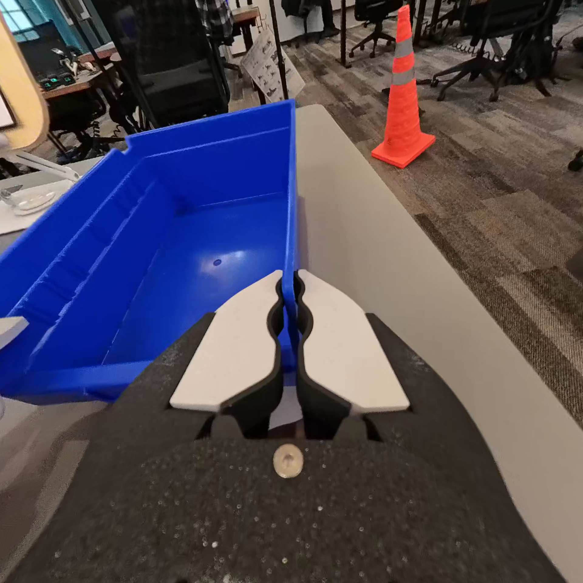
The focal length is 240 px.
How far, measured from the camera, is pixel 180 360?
0.075m

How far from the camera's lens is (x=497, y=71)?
2102 millimetres

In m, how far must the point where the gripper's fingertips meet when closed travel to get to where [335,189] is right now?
0.247

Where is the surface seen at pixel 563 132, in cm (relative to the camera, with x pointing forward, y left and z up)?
(156.2, -173.4, 101.7)

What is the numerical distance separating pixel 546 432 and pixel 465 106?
276.6cm

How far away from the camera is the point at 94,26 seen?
260.4 cm

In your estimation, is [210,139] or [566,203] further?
[566,203]

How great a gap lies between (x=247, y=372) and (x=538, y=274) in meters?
1.380

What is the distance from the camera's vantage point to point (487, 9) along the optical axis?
1669 mm

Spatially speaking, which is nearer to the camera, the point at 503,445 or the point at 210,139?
the point at 503,445

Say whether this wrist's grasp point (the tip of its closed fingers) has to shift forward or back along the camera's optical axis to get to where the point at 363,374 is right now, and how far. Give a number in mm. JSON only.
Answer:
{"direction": "back", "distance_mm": 72}

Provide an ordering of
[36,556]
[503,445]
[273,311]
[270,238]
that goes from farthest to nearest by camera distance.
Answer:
[270,238] > [503,445] > [273,311] > [36,556]

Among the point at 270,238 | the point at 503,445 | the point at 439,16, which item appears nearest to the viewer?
the point at 503,445

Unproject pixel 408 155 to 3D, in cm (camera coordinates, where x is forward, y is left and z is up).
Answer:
(158.8, -76.0, 88.0)

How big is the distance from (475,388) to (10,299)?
12.92 inches

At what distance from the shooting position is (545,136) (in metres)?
1.564

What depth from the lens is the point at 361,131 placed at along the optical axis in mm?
2040

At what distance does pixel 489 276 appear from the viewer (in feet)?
3.373

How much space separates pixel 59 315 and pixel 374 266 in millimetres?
278

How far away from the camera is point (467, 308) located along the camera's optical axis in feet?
0.665

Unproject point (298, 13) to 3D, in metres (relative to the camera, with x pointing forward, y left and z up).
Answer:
(4.051, -0.118, 4.609)

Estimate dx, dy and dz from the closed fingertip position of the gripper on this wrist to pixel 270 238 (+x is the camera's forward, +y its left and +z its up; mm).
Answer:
(145, 24, 53)

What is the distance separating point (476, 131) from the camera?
5.711ft

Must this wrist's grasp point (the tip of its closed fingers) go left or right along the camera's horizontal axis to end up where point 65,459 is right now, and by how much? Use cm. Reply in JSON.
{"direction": "left", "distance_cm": 16.5}

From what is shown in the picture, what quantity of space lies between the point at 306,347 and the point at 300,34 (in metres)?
6.573

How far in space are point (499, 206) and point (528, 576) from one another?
1679mm

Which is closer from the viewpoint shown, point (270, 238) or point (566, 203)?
point (270, 238)
